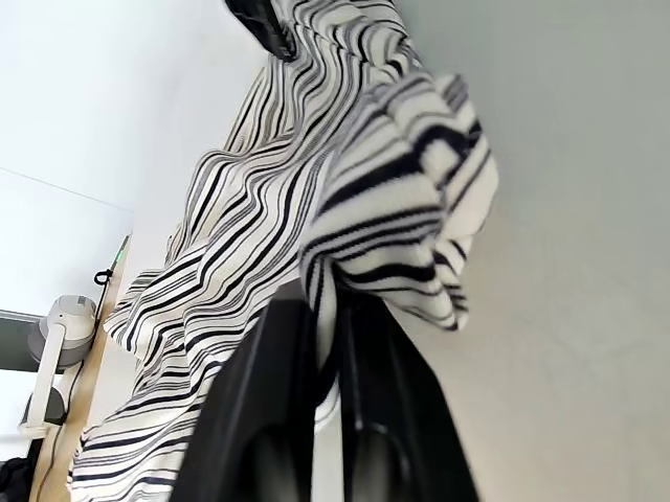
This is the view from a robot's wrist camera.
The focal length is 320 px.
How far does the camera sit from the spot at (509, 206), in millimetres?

The spot at (509, 206) sits about 133 millimetres away.

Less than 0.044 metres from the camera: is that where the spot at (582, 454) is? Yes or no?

No

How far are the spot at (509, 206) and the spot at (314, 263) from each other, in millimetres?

It's about 104 millimetres.

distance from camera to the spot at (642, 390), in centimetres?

9.1 centimetres from the camera.

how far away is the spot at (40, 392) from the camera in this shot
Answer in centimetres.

Looks like 58.7 centimetres.

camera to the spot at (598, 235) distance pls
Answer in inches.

4.3 inches.

